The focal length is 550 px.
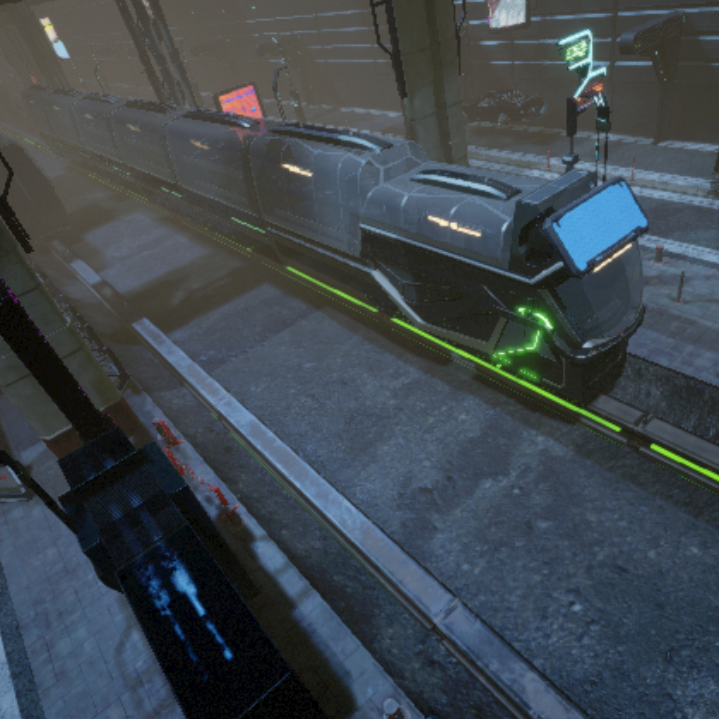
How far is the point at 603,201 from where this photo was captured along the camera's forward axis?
11.4 meters

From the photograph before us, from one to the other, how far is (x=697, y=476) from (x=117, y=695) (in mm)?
12693

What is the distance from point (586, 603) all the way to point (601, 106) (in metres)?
12.0

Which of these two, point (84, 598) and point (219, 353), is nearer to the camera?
point (84, 598)

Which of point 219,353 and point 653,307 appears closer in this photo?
point 653,307

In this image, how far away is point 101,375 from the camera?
1529cm

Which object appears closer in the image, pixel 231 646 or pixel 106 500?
pixel 231 646

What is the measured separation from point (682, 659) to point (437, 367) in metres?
10.4

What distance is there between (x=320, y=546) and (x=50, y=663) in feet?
18.7

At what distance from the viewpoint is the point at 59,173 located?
51.7m

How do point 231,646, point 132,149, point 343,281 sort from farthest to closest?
1. point 132,149
2. point 343,281
3. point 231,646

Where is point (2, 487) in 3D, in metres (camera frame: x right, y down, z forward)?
(-9.45, 3.50, 15.26)

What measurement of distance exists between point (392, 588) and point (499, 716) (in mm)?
3240

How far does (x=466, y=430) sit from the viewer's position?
48.5 ft

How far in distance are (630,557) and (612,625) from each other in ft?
5.30

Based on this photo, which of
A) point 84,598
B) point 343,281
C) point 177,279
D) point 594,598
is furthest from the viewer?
point 177,279

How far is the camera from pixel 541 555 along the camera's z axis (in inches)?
441

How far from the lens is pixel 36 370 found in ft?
34.8

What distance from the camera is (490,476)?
13.3 meters

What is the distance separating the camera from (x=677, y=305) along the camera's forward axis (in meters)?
15.3

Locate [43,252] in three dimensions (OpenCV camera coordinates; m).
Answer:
(-18.33, -6.04, 34.70)

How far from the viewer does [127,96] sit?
73179 millimetres

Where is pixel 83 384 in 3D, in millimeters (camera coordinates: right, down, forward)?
(-7165, 742, 15063)
